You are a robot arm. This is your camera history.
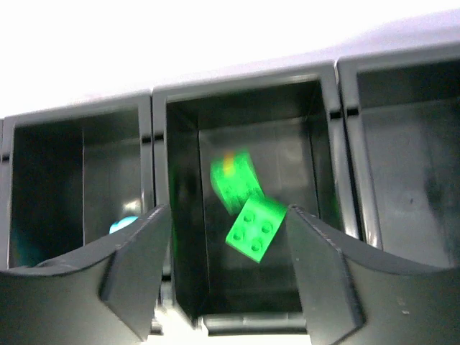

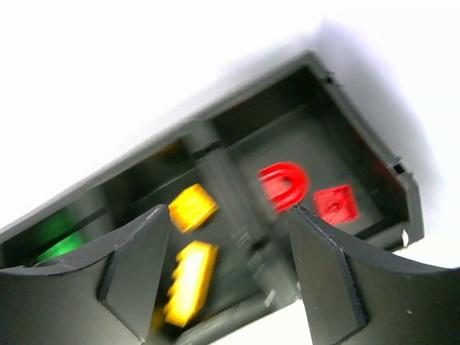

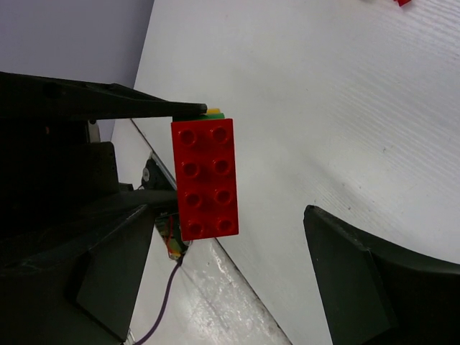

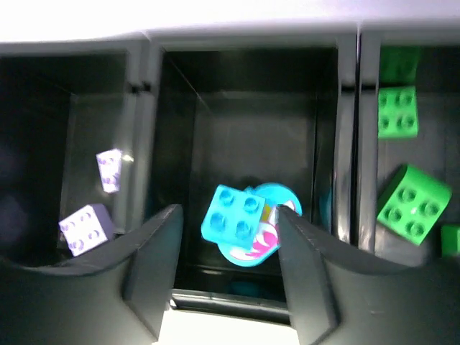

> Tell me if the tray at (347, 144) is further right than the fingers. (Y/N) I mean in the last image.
Y
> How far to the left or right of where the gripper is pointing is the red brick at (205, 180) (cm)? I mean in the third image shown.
left: 1.2
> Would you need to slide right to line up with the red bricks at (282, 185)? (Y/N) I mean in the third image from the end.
Y
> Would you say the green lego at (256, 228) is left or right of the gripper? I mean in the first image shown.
right
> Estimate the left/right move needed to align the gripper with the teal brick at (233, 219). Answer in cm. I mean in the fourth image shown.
right: 0.4
